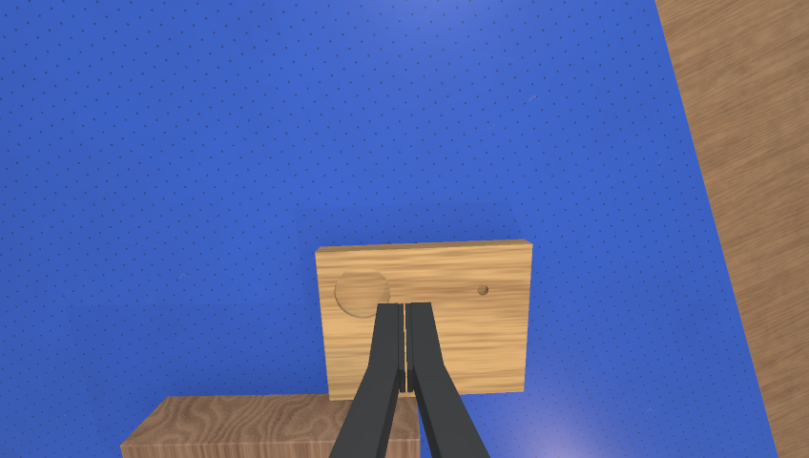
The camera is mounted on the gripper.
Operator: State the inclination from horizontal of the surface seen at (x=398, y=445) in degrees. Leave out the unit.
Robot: 3
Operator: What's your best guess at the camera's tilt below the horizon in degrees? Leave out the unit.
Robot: 78
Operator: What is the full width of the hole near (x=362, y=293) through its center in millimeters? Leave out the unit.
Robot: 37
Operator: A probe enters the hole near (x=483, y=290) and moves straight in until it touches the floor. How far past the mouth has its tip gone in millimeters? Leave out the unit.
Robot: 5
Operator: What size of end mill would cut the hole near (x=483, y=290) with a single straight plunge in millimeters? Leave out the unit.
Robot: 7
